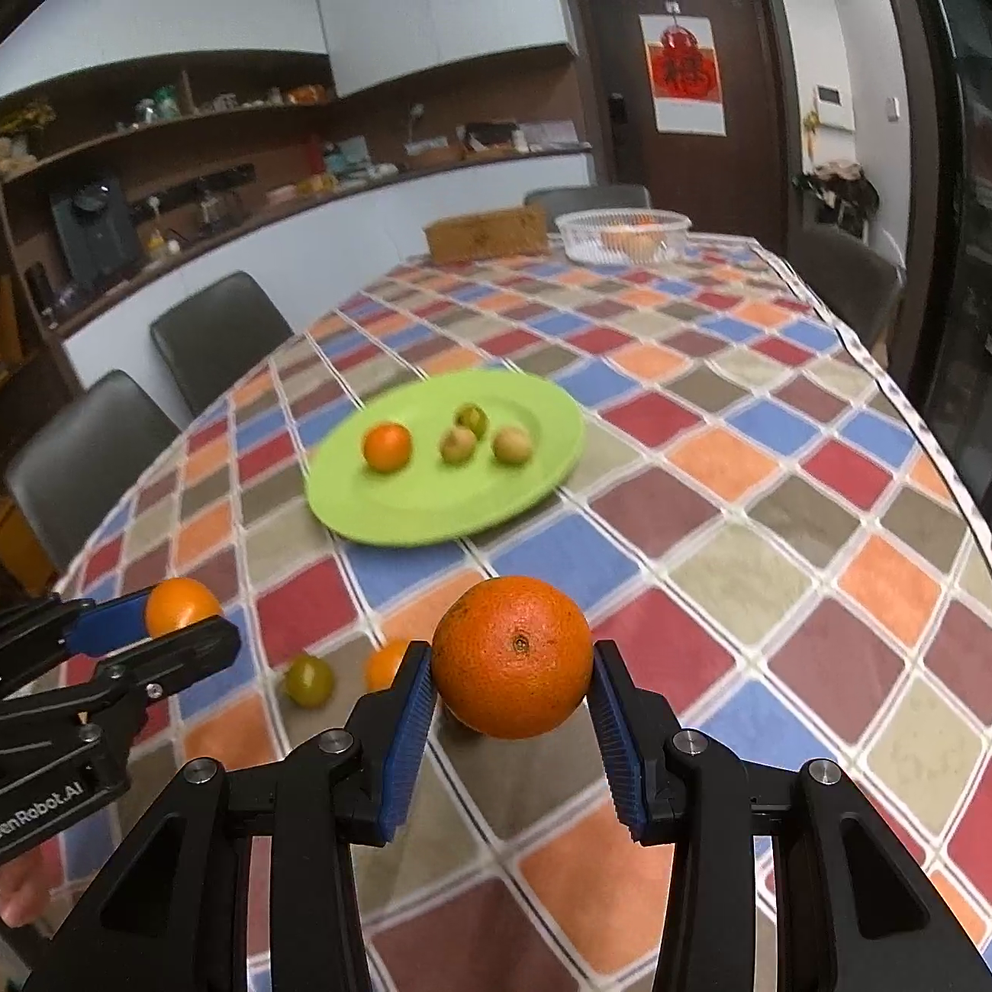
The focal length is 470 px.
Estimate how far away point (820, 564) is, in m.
0.240
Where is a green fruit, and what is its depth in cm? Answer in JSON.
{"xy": [307, 680], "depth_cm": 21.7}
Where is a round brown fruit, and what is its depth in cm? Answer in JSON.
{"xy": [510, 446], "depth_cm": 32.9}
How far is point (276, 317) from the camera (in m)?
1.095
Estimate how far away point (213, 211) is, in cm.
114.7
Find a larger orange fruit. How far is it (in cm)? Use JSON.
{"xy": [514, 645], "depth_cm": 10.1}
